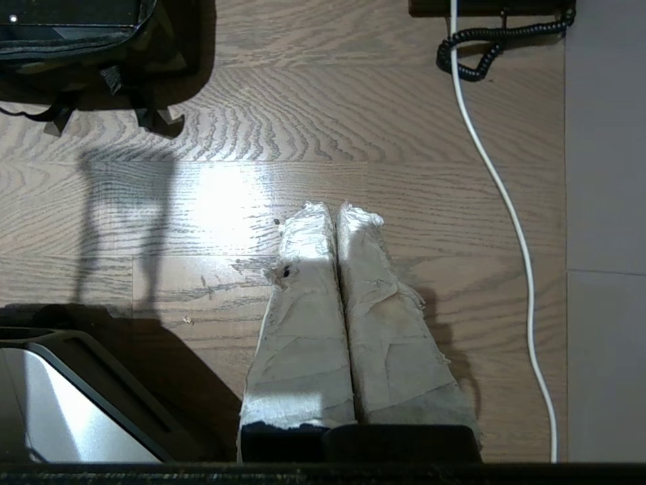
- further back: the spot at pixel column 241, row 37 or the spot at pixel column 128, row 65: the spot at pixel column 241, row 37
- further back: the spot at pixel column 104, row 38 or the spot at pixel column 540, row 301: the spot at pixel column 540, row 301
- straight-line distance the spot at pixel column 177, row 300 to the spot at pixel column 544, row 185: 53.0 centimeters
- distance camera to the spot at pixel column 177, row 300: 59.2 centimeters
